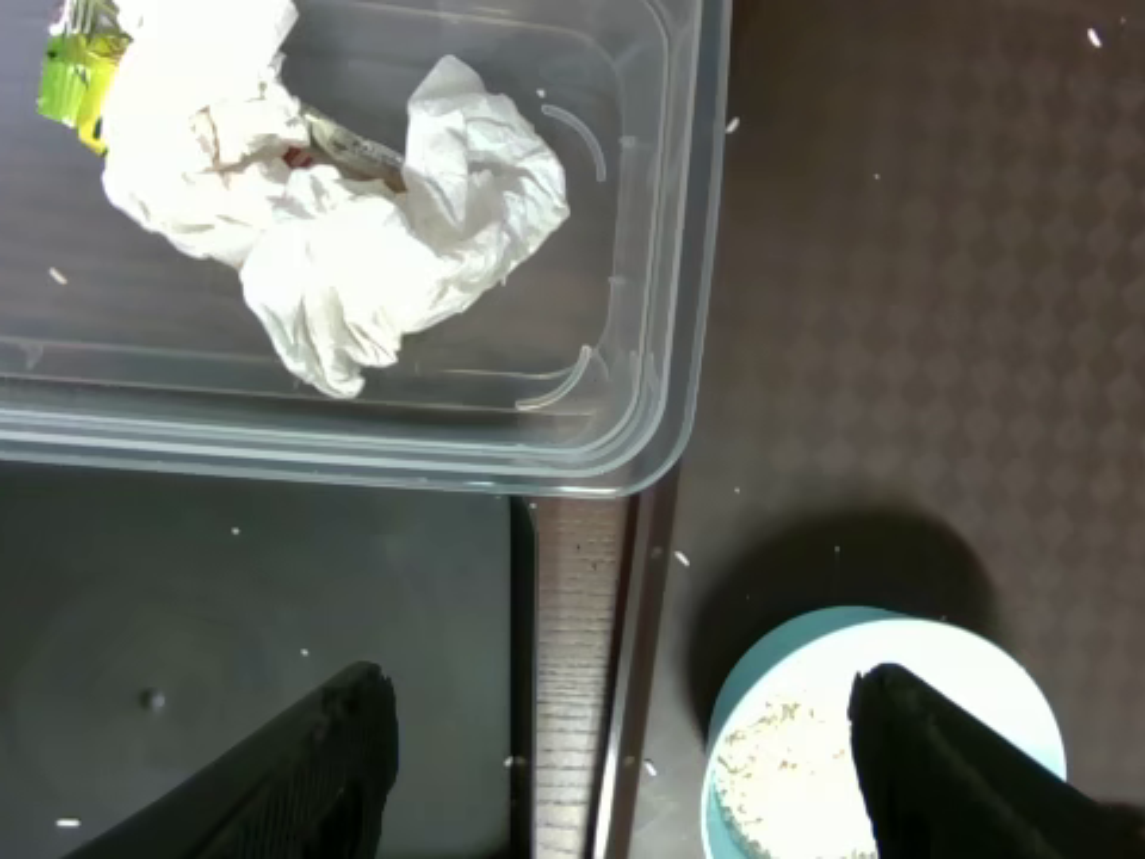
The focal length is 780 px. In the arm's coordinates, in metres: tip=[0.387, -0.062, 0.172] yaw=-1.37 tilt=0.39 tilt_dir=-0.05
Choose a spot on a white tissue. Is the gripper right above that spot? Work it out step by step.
White tissue: pixel (363, 261)
Spot straight below the gripper: (566, 485)
Error right in the picture ≈ -0.055 m
Error up in the picture ≈ 0.067 m
Picture right, in the arm's axes = (cos(yaw), sin(yaw)) = (cos(-1.37), sin(-1.37)) = (0.199, -0.980)
Picture up, in the arm's axes = (-sin(yaw), cos(yaw)) = (0.980, 0.199)
Move = error right × picture right + error up × picture up = -0.055 × (0.199, -0.980) + 0.067 × (0.980, 0.199) = (0.055, 0.067) m
Target = tip + move = (0.387, -0.062) + (0.055, 0.067) = (0.442, 0.005) m
Distance to move = √(0.055² + 0.067²) = 0.087 m
Lined up (within 0.02 m)? 0.087 ≥ 0.02, so no
